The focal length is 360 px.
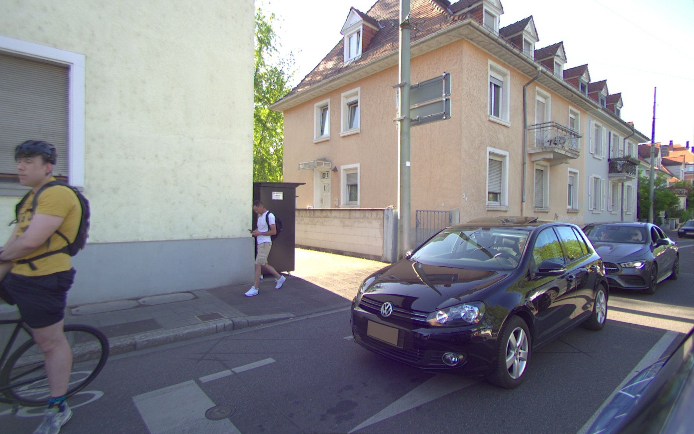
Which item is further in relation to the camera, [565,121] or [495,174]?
[565,121]

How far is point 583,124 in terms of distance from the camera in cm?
1967

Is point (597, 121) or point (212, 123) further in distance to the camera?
point (597, 121)

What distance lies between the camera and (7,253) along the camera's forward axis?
2363mm

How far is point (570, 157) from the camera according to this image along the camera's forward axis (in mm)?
16422

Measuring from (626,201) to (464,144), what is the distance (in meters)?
21.1

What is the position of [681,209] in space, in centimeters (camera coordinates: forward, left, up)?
(4271, -4039, 37)

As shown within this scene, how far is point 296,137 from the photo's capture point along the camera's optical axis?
1997 centimetres

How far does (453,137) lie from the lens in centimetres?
1236

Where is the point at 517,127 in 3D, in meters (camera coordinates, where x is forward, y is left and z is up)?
(14.60, -7.11, 3.33)

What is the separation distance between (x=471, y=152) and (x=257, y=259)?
8.96 m

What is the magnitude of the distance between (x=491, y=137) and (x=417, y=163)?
113 inches

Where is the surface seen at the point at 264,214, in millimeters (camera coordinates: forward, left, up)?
(6501, 1410, -24)

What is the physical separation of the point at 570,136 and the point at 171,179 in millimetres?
17713

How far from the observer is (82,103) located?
5.41 m

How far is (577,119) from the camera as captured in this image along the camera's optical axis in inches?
776

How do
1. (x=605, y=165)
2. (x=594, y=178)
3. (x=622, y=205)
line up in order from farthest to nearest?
(x=622, y=205)
(x=605, y=165)
(x=594, y=178)

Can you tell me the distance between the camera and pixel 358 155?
1606cm

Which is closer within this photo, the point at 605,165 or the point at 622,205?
the point at 605,165

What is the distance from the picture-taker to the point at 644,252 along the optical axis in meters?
7.11

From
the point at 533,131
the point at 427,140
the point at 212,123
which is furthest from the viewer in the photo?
the point at 533,131

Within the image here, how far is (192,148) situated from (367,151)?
997 centimetres

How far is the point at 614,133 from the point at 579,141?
9.79 metres
